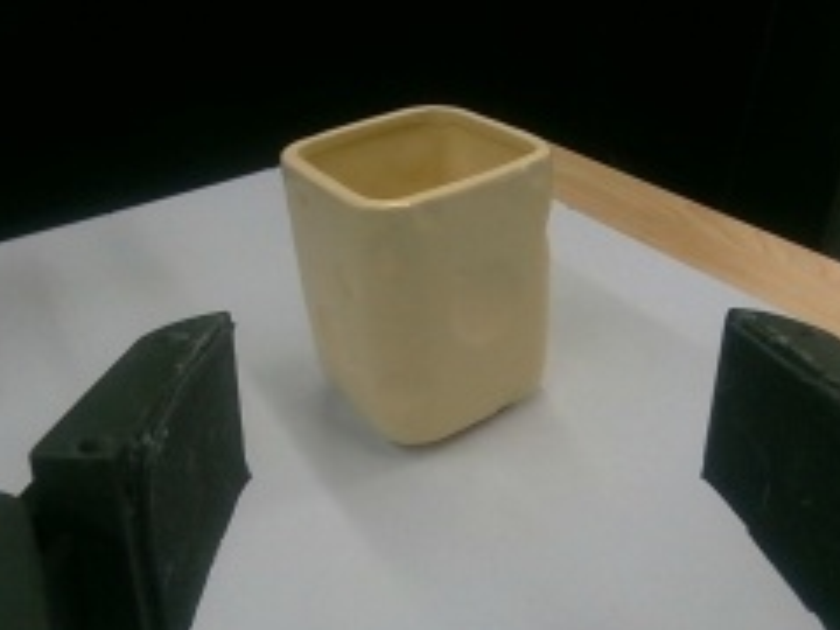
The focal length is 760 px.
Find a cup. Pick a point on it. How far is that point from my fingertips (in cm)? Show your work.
Where the fingertips would meet: at (482, 432), depth ≈ 11.2 cm
Cup: at (453, 344), depth ≈ 28.3 cm
Ahead = object depth - fingertip depth = 28.3 - 11.2 = 17.1 cm
Right of the fingertips ≈ 0.3 cm
Down from the fingertips ≈ -2.3 cm
Distance = √(ahead² + right² + down²) = √(17.1² + 0.3² + (-2.3)²) = 17.3 cm
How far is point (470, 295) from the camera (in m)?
0.28
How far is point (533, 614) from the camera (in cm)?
24.8
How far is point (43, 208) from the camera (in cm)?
54.4
